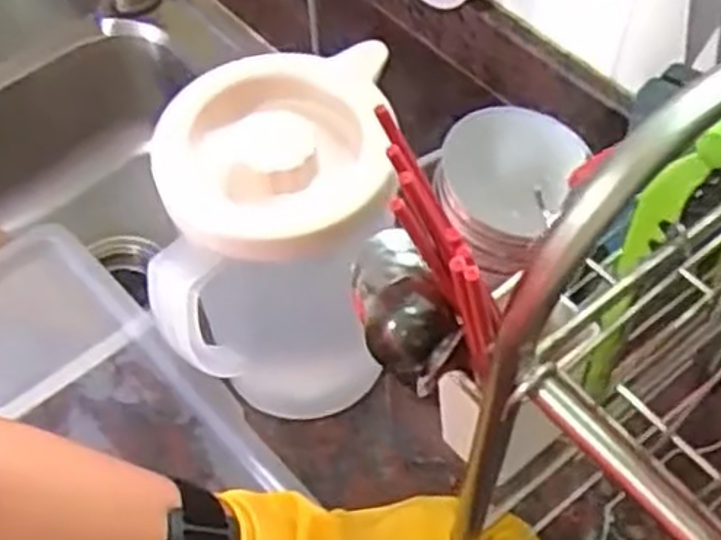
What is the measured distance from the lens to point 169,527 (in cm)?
42.4

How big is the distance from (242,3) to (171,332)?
52.8 centimetres

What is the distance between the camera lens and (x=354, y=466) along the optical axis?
2.087 feet

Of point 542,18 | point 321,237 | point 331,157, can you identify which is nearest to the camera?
point 321,237

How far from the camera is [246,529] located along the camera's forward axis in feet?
1.469

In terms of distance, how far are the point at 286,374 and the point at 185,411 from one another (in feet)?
0.282

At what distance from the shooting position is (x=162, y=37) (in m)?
0.947

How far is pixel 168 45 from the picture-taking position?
957 mm

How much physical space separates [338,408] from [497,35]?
0.350m

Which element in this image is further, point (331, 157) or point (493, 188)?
point (493, 188)

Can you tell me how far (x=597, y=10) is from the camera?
2.400 ft

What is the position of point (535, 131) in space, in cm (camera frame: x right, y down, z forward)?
(12.5, -9.9, 67.9)

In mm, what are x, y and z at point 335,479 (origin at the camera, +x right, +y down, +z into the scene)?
(-17, 142, 632)

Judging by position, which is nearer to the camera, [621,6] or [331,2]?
[621,6]

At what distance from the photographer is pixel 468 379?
41.5 centimetres

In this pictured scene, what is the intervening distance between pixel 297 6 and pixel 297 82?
0.457 meters

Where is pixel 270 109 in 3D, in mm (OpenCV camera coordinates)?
(-50, -89, 528)

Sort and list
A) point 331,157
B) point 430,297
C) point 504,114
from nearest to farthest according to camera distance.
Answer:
point 430,297
point 331,157
point 504,114

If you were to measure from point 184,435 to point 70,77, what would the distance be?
0.544 m

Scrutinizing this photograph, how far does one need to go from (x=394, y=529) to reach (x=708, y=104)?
0.284m

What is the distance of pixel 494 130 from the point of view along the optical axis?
2.213 feet

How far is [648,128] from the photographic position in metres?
0.286
